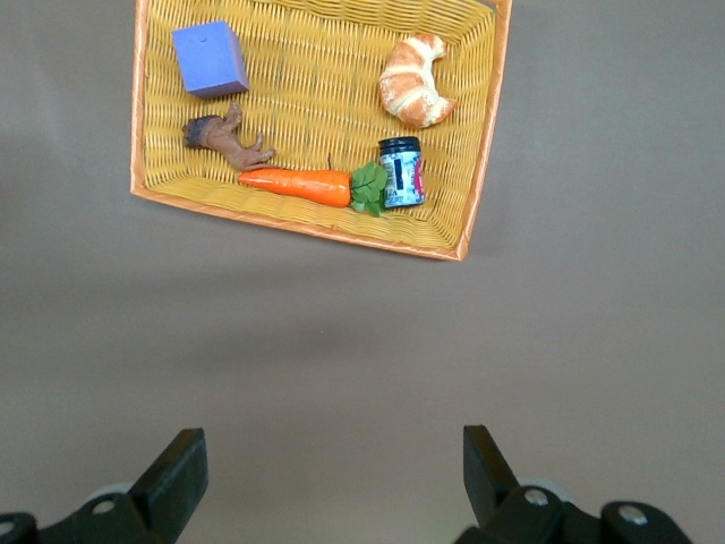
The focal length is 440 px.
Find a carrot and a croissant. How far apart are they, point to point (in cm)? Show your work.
Carrot: pixel (325, 187), depth ~ 51.6 cm
Croissant: pixel (409, 93), depth ~ 48.0 cm
Gap across the image ~ 13.6 cm
Depth gap = 51.6 - 48.0 = 3.6 cm
Total distance = sqrt(gap across the image**2 + depth gap**2) = sqrt(13.6**2 + 3.6**2) = 14.1 cm
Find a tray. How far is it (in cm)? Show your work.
Location: (315, 53)
Edges: (132, 115), (493, 130)
Apparent size = sqrt((493 - 132)**2 + (130 - 115)**2) = 361 px
Actual size ~ 39.1 cm
Depth = focal length * actual size / apparent size = 440 * 39.1 / 361 = 47.7 cm
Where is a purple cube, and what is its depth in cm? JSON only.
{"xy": [207, 48], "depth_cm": 46.4}
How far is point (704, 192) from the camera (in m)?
0.524
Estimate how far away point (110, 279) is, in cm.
56.5
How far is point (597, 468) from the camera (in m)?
0.581
